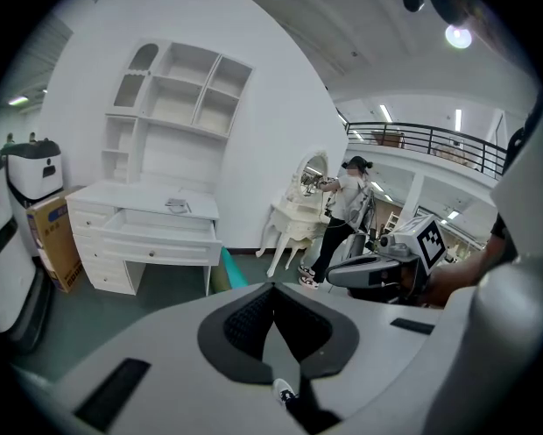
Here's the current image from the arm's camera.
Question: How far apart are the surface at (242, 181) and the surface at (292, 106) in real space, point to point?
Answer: approx 1008 mm

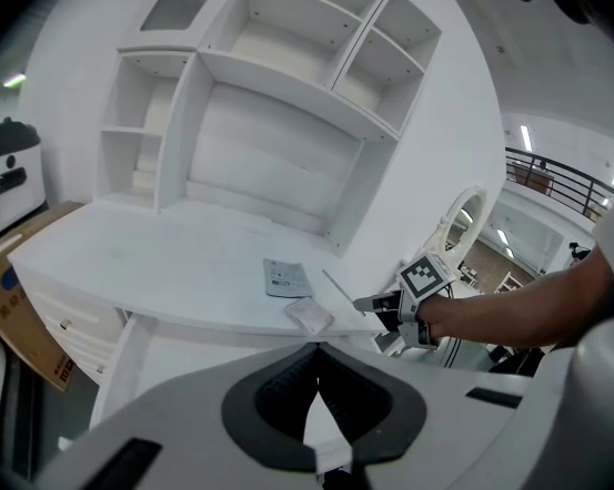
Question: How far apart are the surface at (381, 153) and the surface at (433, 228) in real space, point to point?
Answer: approx 885 mm

